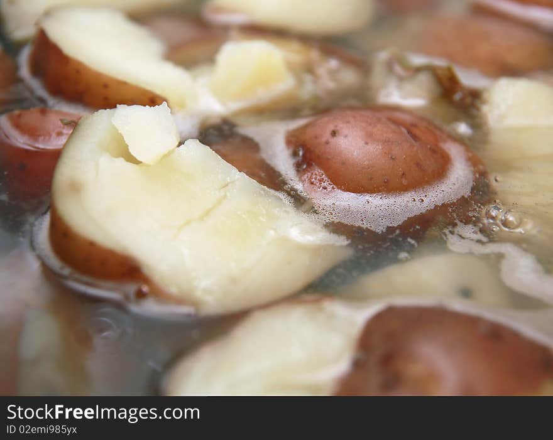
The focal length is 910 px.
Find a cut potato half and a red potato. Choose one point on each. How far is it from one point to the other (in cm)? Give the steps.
Cut potato half: pixel (188, 221), depth ≈ 17.8 cm
Red potato: pixel (381, 164), depth ≈ 19.4 cm
Gap in the image plane ≈ 4.1 cm
Depth gap = 19.4 - 17.8 = 1.6 cm
Distance = sqrt(gap in the image plane^2 + depth gap^2) = sqrt(4.1^2 + 1.6^2) = 4.4 cm
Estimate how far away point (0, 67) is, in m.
0.230
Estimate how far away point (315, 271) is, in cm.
18.2
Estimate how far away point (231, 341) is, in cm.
16.8
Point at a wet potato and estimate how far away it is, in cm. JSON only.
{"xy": [83, 80], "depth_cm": 21.4}
